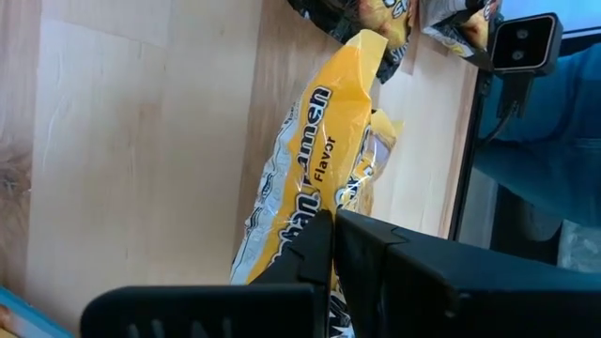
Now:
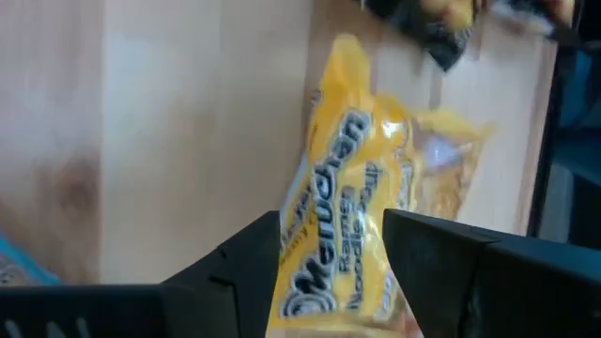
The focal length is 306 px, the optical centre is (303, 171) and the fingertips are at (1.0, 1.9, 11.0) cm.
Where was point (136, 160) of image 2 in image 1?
[73, 152]
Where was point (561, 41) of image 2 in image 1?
[479, 65]
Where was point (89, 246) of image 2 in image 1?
[17, 235]
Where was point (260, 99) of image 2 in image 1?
[207, 98]
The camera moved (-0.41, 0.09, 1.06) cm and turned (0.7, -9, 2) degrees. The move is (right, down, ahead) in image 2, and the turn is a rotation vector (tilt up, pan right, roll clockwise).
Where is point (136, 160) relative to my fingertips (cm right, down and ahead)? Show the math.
In image 1: (73, 152)
Lens distortion: small
Corrected for the turn = (73, 152) rotated by (-0.7, 9, -2) degrees = (140, 164)
Shift in x = 140 − 136 = 4 px, too small to triangulate
Estimated depth ≈ 12.6 cm
Right of the camera = (x − centre x) × depth ÷ focal length = (136 − 303) × 12.6 ÷ 306 = -6.9 cm
Down from the camera = (y − centre y) × depth ÷ focal length = (160 − 171) × 12.6 ÷ 306 = -0.5 cm
Offset = (right, down, depth) − fingertips = (-6.9, -0.5, 12.6) − (1.0, 1.9, 11.0) = (-7.9, -2.4, 1.6) cm
Would the fingertips close on that exact spot? no
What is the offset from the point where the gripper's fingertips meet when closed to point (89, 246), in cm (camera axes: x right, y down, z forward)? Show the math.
In image 1: (17, 235)
Lens distortion: small
Corrected for the turn = (17, 235) rotated by (-0.7, 9, -2) degrees = (98, 239)
Shift in x = 98 − 89 = 9 px, too small to triangulate
Estimated depth ≈ 12.2 cm
Right of the camera ≈ -8.7 cm
Down from the camera ≈ 3.0 cm
Offset = (right, down, depth) − fingertips = (-8.7, 3.0, 12.2) − (1.0, 1.9, 11.0) = (-9.7, 1.1, 1.2) cm
Would the fingertips close on that exact spot? no
